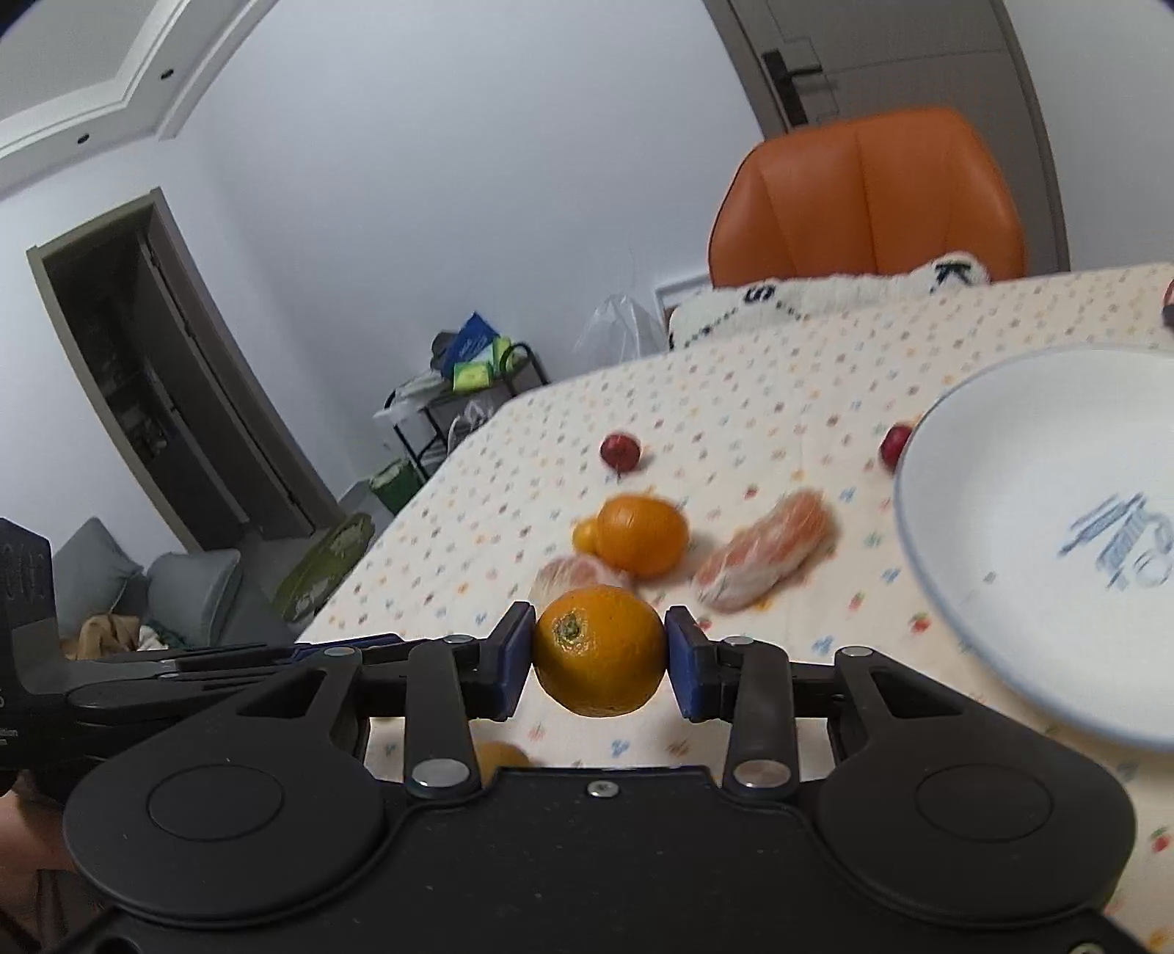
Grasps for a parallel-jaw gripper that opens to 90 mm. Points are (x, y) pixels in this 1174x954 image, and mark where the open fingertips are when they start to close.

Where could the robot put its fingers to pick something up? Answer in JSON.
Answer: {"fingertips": [[718, 541], [820, 595]]}

